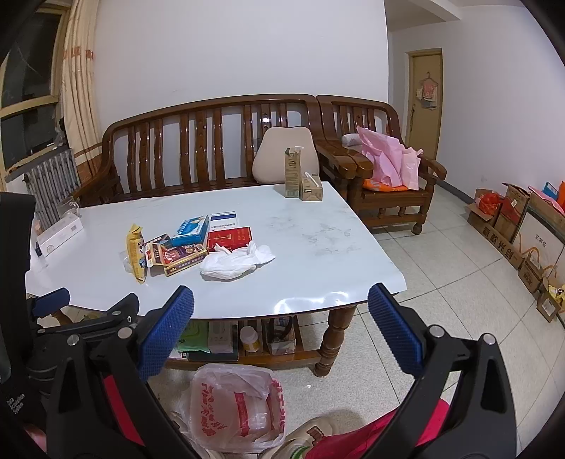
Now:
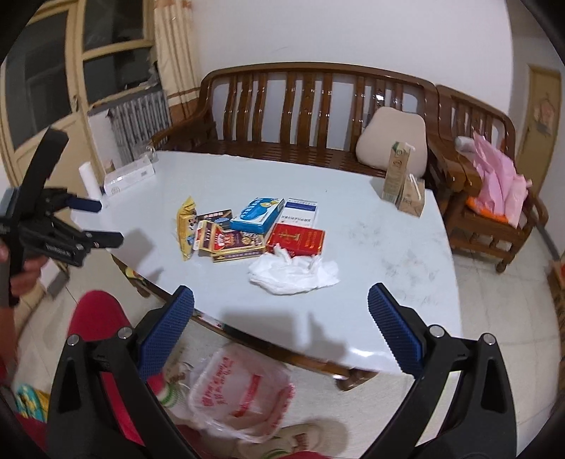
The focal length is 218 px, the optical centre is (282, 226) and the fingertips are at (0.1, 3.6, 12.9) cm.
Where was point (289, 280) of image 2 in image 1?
[236, 262]
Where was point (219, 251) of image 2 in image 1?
[170, 264]
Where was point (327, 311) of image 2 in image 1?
[275, 279]
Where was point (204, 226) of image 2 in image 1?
[151, 247]
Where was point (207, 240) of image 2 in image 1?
[158, 257]
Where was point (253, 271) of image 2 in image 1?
[204, 268]
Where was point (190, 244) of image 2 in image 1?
[143, 266]
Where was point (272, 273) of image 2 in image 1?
[221, 263]
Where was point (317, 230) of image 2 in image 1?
[243, 227]
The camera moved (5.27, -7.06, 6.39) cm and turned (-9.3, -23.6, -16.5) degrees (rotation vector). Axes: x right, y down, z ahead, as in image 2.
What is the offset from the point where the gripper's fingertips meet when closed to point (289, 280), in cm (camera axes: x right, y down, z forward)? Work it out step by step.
In image 1: (236, 262)
Lens distortion: small
Corrected for the turn = (236, 262) rotated by (9.3, 23.6, 16.5) degrees = (323, 225)
Shift in y = 225 - 280 = -55 px
Pixels from centre = 225 - 226 = -1 px
Depth = (focal length · move down - pixels from centre · move ahead) / shift = (218 · (-7.06) - (-1) · 6.39) / (-55) = (-1539.08 - (-6.39)) / (-55) = -1532.69 / (-55) = 27.9 cm
Right of the camera = (x - centre x) · depth / focal length = (289 - 282) · 27.9 / 218 = 0.9 cm
Down from the camera = (y - centre y) · depth / focal length = (280 - 226) · 27.9 / 218 = 6.9 cm
Offset = (right, down, depth) - fingertips = (0.9, 6.9, 27.9) - (0.1, 3.6, 12.9) = (0.8, 3.3, 15.0) cm
Would the fingertips close on that exact spot? no
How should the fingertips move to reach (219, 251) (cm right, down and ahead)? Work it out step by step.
In image 1: (170, 264)
Lens distortion: too large to triangulate
Depth ≈ 33.5 cm
Right of the camera ≈ -10.0 cm
Down from the camera ≈ 4.0 cm
Offset = (right, down, depth) - fingertips = (-10.0, 4.0, 33.5) - (0.1, 3.6, 12.9) = (-10.1, 0.4, 20.6) cm
Would the fingertips close on that exact spot? no
